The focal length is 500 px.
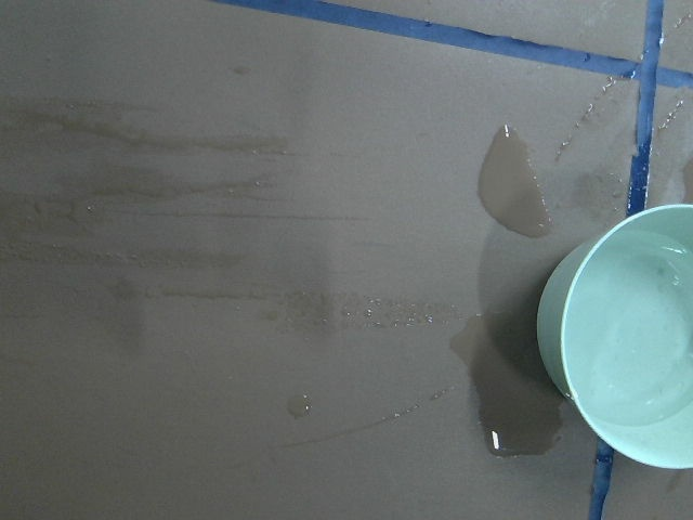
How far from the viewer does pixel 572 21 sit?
0.890 feet

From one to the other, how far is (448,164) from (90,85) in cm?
18.1

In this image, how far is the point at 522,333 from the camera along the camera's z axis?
10.54 inches

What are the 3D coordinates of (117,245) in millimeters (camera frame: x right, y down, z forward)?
(-110, -8, 242)

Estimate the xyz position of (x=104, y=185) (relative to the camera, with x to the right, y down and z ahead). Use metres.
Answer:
(-0.116, -0.037, 0.242)

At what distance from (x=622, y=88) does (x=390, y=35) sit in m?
0.131

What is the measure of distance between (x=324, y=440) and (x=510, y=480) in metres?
0.102

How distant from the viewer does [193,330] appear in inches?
9.71

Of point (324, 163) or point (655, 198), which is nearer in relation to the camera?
point (324, 163)

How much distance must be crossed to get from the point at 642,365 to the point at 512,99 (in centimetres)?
15.9

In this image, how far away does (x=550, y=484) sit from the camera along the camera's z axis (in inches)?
10.61

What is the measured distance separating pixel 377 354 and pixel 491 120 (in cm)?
13.6

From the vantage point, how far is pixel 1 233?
23.6 centimetres

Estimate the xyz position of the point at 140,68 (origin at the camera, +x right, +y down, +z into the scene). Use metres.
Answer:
(-0.100, -0.094, 0.244)

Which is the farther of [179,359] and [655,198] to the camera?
[655,198]

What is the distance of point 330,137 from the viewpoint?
0.837 feet

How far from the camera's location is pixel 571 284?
225 mm

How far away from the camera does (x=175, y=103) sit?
24.6 cm

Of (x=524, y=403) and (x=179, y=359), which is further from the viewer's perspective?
(x=524, y=403)

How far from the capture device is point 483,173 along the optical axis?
0.265 m

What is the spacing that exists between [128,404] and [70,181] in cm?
11.0
